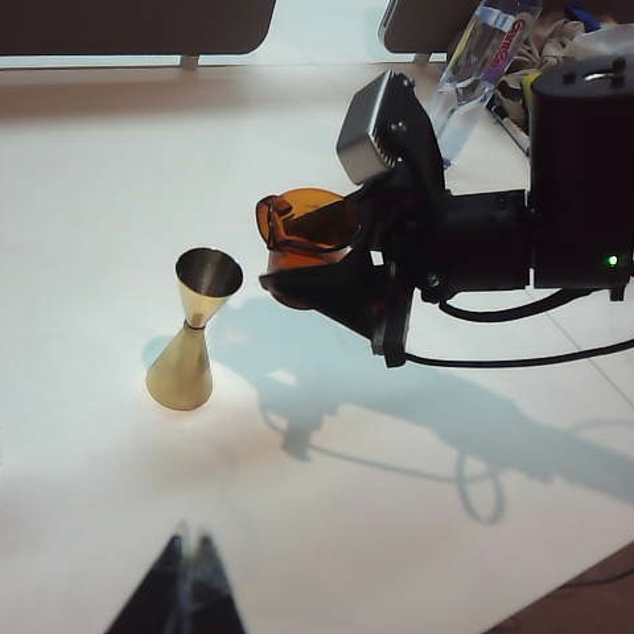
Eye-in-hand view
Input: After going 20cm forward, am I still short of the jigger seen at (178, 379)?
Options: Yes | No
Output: Yes
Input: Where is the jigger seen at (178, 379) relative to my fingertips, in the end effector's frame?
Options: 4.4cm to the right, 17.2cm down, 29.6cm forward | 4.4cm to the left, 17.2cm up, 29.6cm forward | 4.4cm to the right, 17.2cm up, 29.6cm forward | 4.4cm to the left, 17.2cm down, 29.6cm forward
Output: 4.4cm to the left, 17.2cm down, 29.6cm forward
